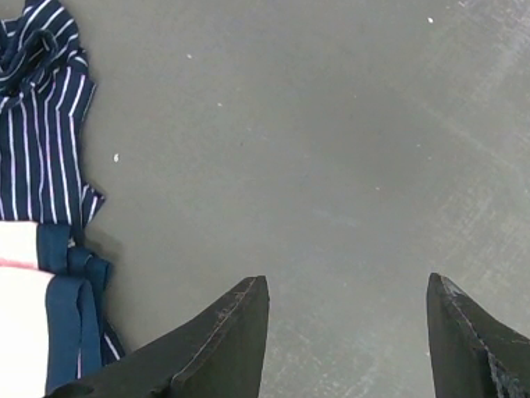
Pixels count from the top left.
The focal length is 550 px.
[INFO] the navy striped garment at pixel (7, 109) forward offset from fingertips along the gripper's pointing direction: 0.11 m
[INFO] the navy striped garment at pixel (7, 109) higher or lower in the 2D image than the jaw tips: higher
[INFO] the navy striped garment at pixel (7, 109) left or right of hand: left
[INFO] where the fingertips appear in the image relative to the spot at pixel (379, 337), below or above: above
